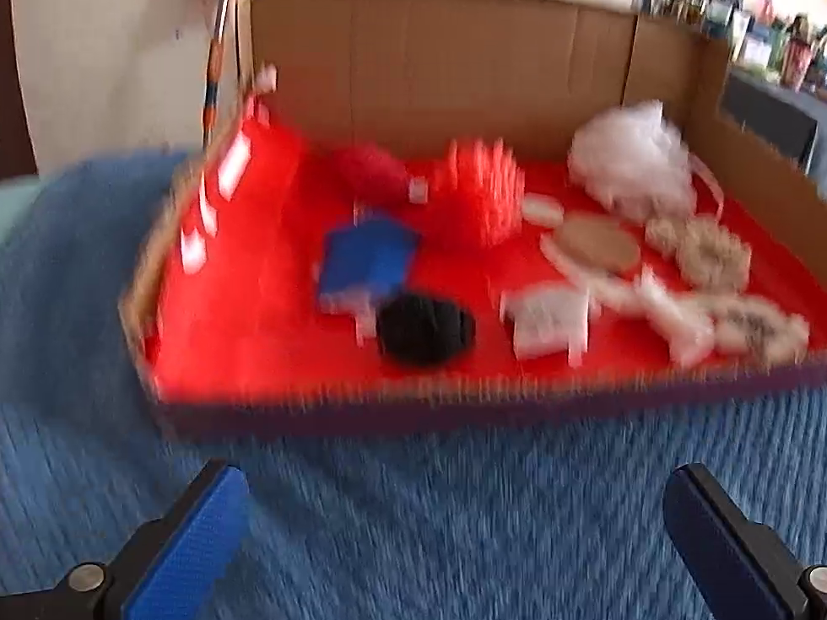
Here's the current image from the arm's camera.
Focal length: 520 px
**Question:** Would the black round scrubber be too wide to fit between fingers spread 9.7 cm apart? Yes or no?
**Answer:** no

**Question:** Picture-wise, is the orange-red spiky sponge ball up or down from the black round scrubber?
**Answer:** up

